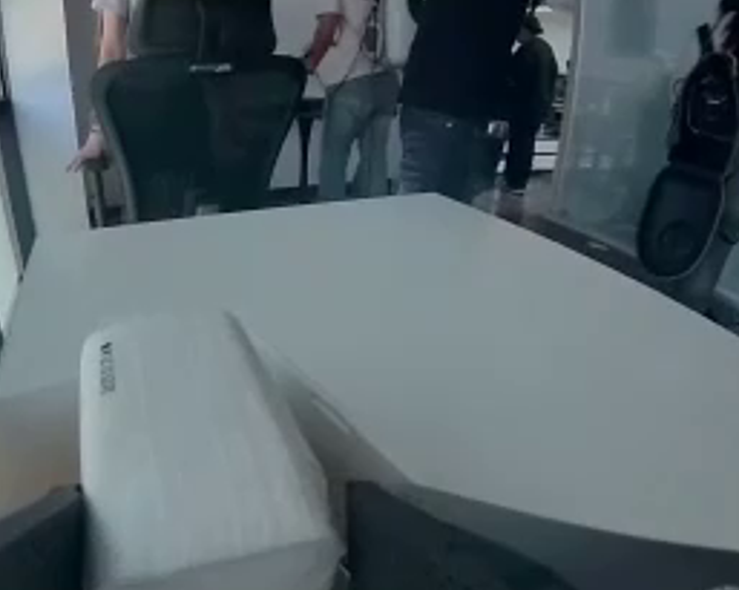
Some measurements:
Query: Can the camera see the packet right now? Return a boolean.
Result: true
